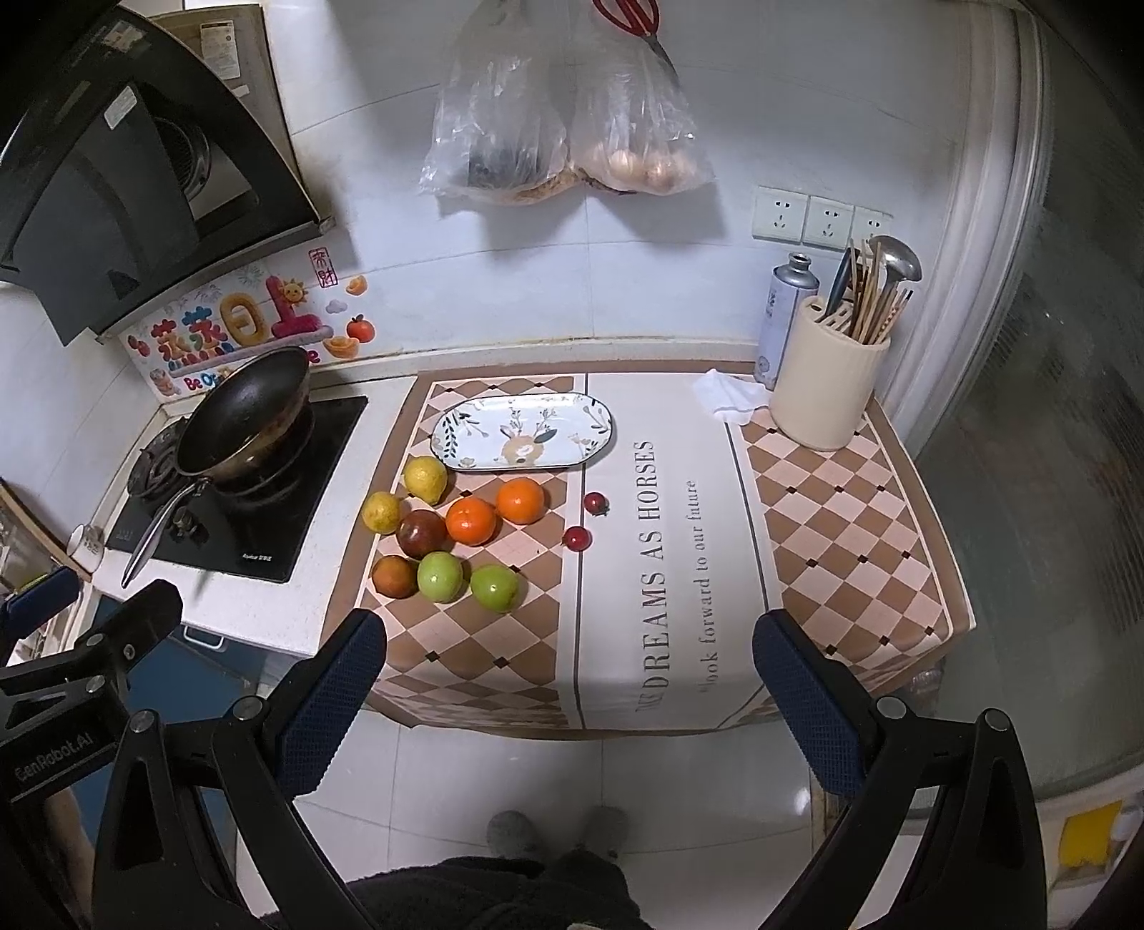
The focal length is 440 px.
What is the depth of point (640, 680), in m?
0.437
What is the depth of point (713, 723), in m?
0.559
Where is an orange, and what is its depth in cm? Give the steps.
Position in the image: (522, 505)
Edges: (496, 501), (545, 501)
Apparent span = 545 - 496 = 49 px
True span ≈ 6.2 cm
Distance = focal length * true span / apparent span = 440 * 6.2 / 49 = 55.7 cm
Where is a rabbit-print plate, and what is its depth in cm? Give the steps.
Position in the image: (530, 431)
Edges: (432, 435), (612, 429)
Apparent span = sqrt((612 - 432)^2 + (435 - 429)^2) = 180 px
True span ≈ 27.7 cm
Distance = focal length * true span / apparent span = 440 * 27.7 / 180 = 67.7 cm
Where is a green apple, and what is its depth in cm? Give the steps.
Position in the image: (494, 586)
Edges: (483, 605), (503, 565)
Apparent span = sqrt((503 - 483)^2 + (605 - 565)^2) = 45 px
True span ≈ 5.0 cm
Distance = focal length * true span / apparent span = 440 * 5.0 / 45 = 48.9 cm
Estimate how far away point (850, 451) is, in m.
0.609
